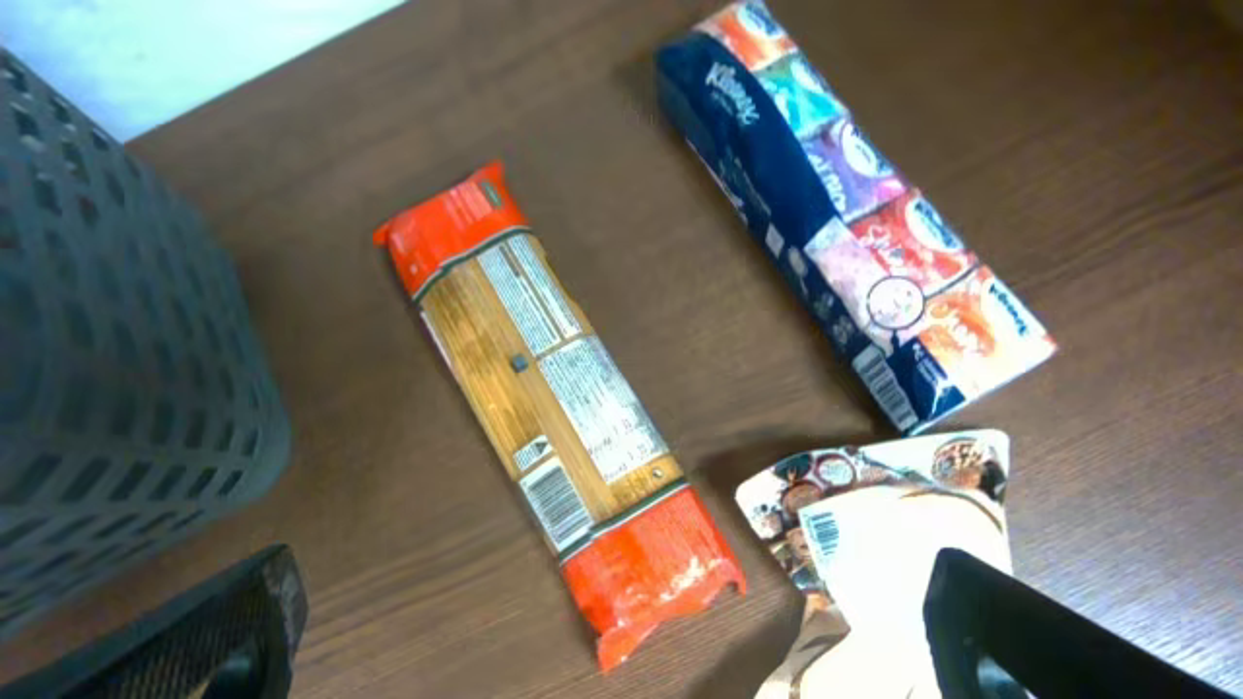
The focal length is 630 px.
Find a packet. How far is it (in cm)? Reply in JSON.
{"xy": [636, 542], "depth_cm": 32.3}
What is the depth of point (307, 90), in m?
0.481
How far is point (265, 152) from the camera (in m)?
0.469
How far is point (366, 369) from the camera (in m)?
0.408
